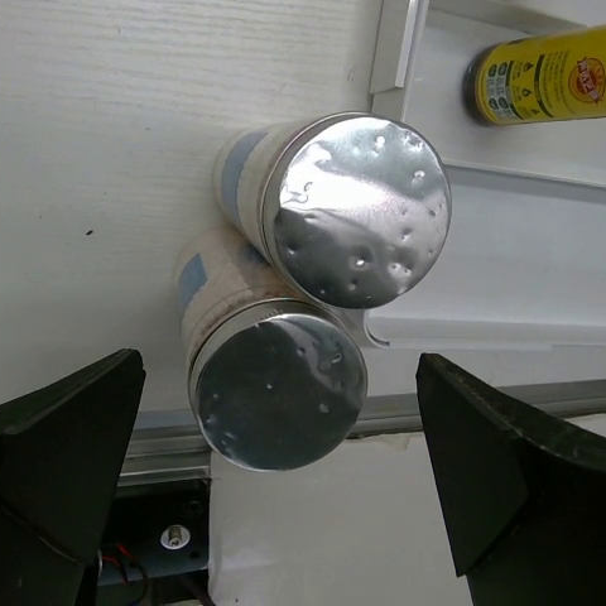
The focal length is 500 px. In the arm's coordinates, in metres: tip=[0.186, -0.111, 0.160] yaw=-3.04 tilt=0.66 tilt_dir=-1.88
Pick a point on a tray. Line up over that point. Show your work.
Tray: at (575, 249)
Where the gripper would land: (275, 361)
Error right in the image ~ 0.253 m
Error up in the image ~ -0.001 m
Image right, in the arm's axes = (cos(yaw), sin(yaw)) = (cos(-3.04), sin(-3.04)) = (-0.995, -0.101)
Image up, in the arm's axes = (-sin(yaw), cos(yaw)) = (0.101, -0.995)
Move = error right * image right + error up * image up = 0.253 * (-0.995, -0.101) + (-0.001) * (0.101, -0.995) = (-0.252, -0.025) m
New position = tip + move = (0.186, -0.111) + (-0.252, -0.025) = (-0.066, -0.136) m
Length of the move = sqrt((-0.252)**2 + (-0.025)**2) = 0.253 m
Lined up before moving (within 0.02 m)? 0.253 >= 0.02, so no
